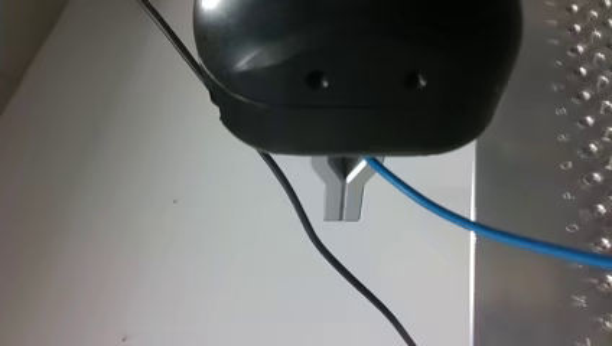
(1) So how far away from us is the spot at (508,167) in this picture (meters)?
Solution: 0.269 m.
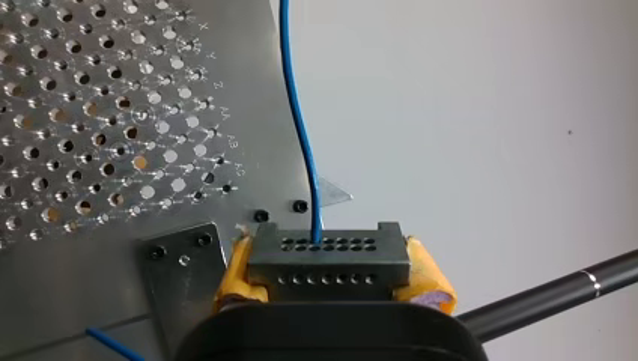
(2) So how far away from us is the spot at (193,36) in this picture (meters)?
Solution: 0.308 m.
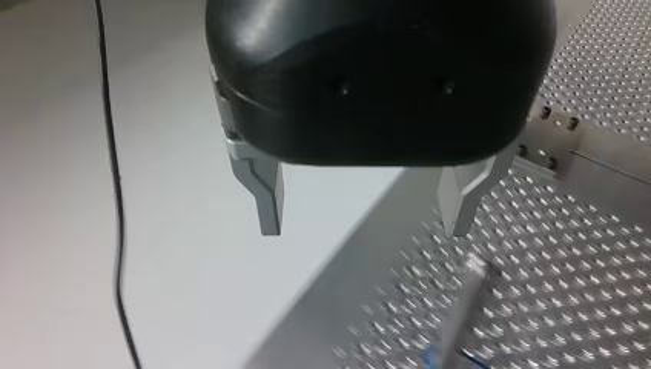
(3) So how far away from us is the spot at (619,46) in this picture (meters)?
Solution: 0.638 m.
